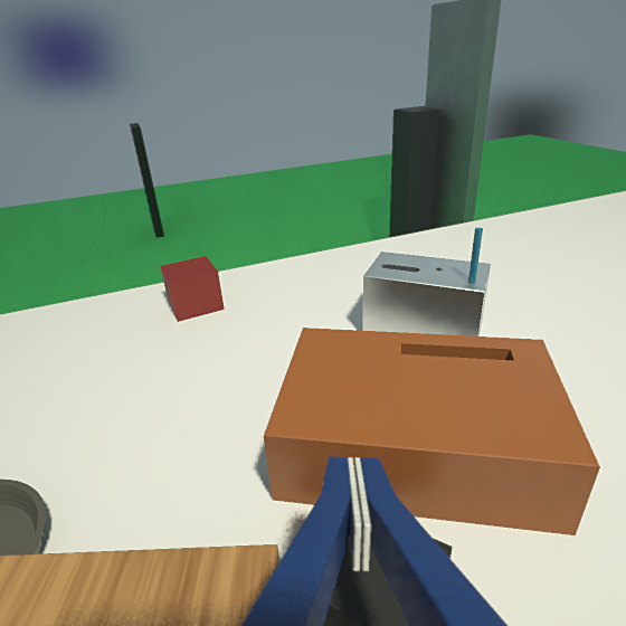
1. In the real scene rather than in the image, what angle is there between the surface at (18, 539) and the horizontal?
0 deg
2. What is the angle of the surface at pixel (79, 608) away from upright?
90 deg
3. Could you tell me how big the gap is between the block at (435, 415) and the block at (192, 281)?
4.5 in
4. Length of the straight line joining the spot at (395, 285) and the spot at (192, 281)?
5.7 in
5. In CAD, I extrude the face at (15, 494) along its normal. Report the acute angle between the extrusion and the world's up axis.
66 deg
